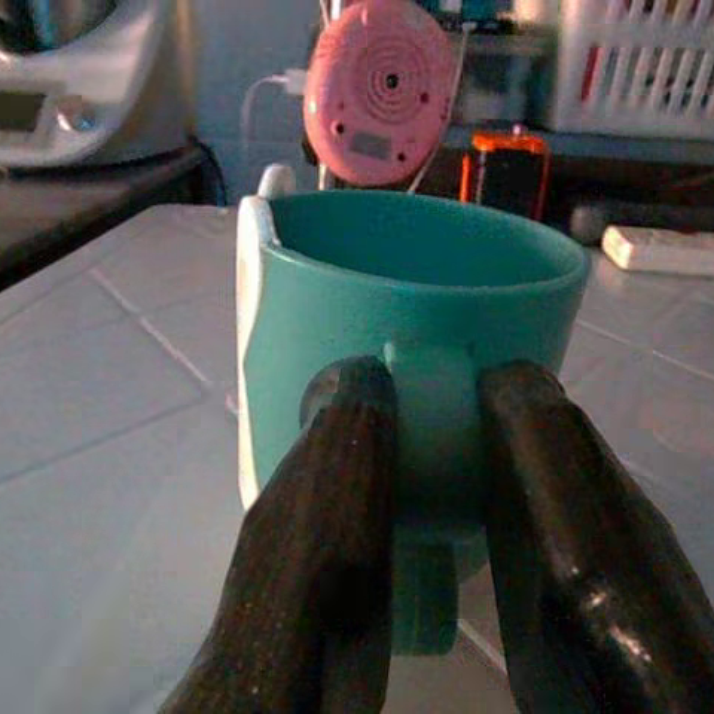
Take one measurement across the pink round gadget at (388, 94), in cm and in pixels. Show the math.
True span ≈ 13.0 cm
Edge pixels: (307, 74), (452, 110)
Apparent span = √((452 - 307)² + (110 - 74)²) = 149 px
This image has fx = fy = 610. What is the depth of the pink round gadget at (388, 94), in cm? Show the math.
Depth = focal length × true span / apparent span = 610 × 13.0 / 149 = 53.2 cm
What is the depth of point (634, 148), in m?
0.558
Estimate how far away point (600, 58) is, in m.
0.529
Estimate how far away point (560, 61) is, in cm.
53.8
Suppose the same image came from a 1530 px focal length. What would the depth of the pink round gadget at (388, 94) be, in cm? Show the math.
Depth = focal length × true span / apparent span = 1530 × 13.0 / 149 = 133.5 cm
